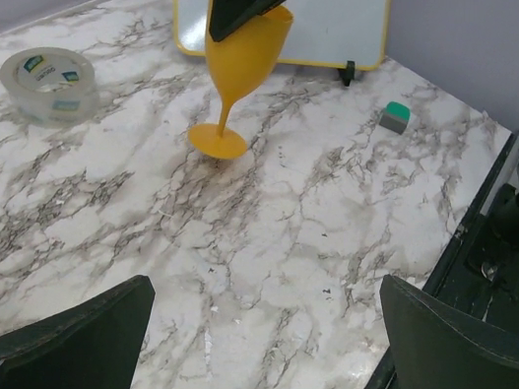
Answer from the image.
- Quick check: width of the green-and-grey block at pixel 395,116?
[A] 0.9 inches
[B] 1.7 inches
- [B] 1.7 inches
